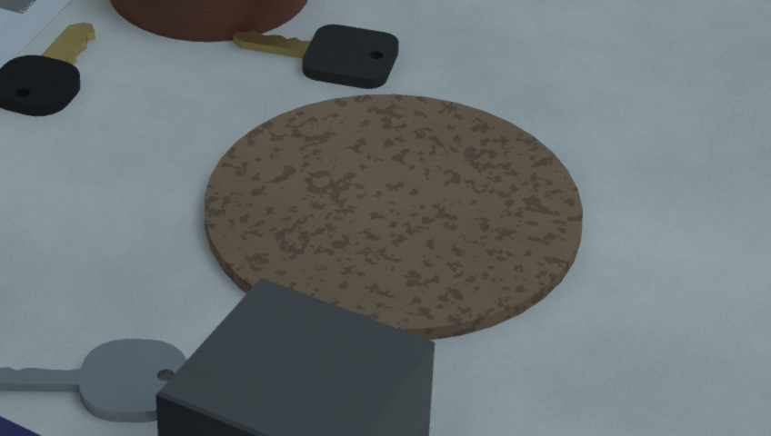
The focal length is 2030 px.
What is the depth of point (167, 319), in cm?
49.3
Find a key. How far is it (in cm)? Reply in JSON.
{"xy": [45, 75], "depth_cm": 56.5}
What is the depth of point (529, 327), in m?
0.495
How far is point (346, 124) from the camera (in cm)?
55.1
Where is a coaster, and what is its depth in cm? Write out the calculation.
Position in the image: (396, 212)
Edges: (218, 163), (576, 255)
Size in pixels = sqrt((576 - 218)^2 + (255 - 163)^2) = 370 px
Physical size ≈ 9.8 cm
Depth = focal length * physical size / size in pixels = 2030 * 9.8 / 370 = 53.8 cm
